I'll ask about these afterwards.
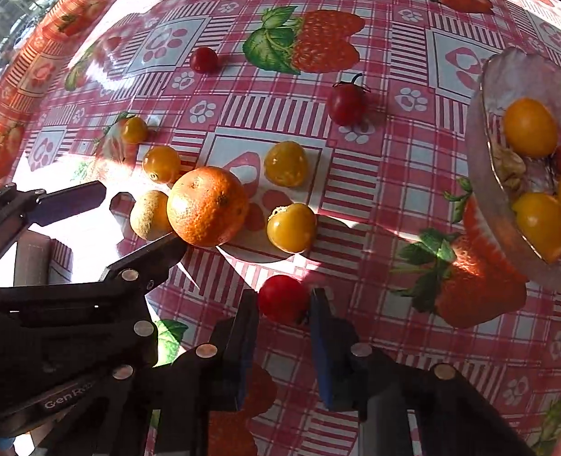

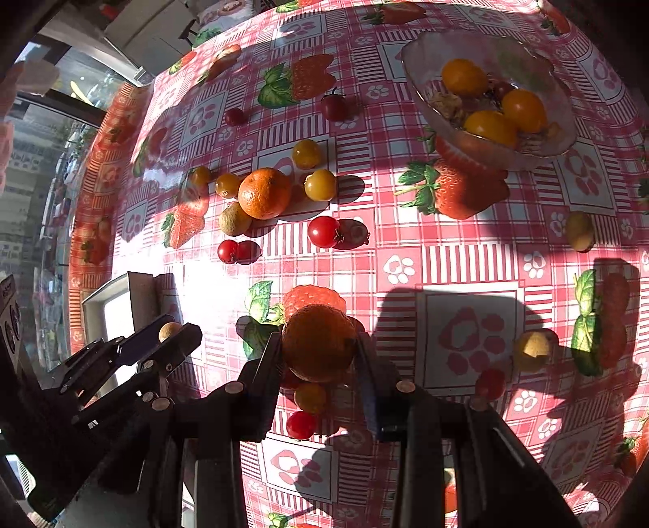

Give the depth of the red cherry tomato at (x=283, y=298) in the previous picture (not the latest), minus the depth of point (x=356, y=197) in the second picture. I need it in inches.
-2.0
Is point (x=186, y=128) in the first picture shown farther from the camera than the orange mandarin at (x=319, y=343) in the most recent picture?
Yes.
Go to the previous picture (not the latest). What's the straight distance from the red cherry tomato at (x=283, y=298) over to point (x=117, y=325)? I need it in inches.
2.7
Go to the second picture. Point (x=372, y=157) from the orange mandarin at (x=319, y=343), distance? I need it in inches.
5.4
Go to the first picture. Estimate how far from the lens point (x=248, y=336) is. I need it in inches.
3.6
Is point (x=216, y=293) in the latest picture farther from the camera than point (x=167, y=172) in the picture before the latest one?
Yes.
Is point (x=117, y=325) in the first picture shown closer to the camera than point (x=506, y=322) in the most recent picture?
Yes.
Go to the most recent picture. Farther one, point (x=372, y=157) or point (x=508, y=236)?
point (x=372, y=157)
